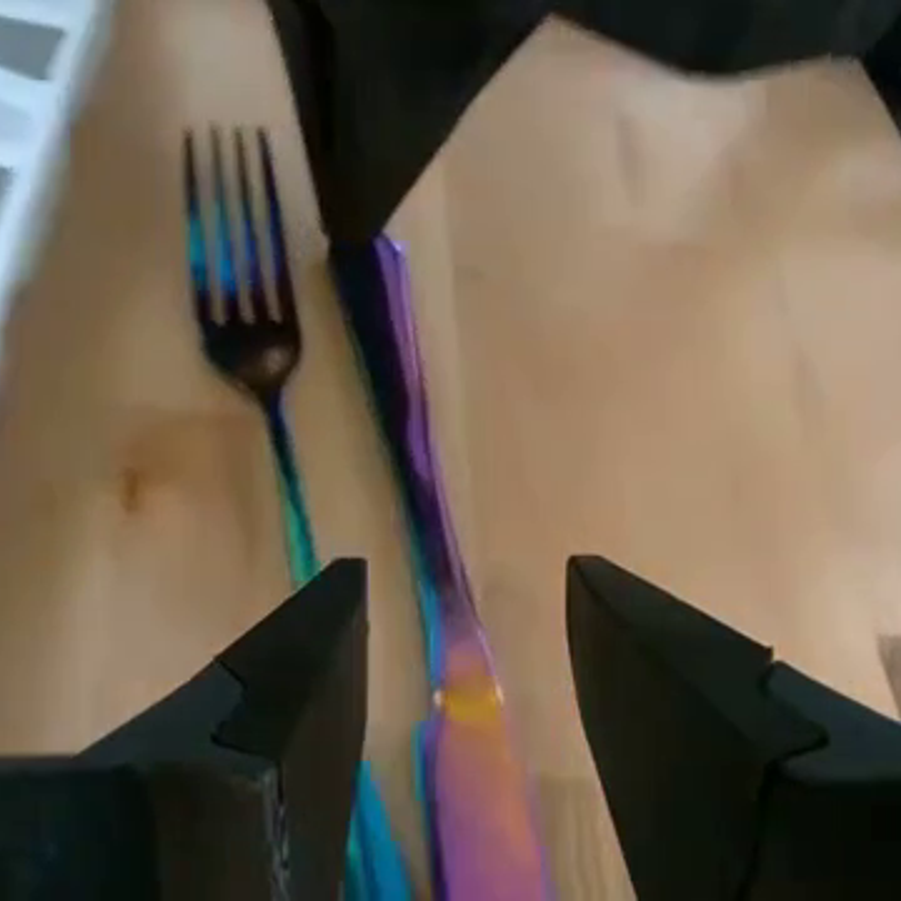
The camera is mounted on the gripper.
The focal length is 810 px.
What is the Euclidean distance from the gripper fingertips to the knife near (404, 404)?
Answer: 0.088 metres
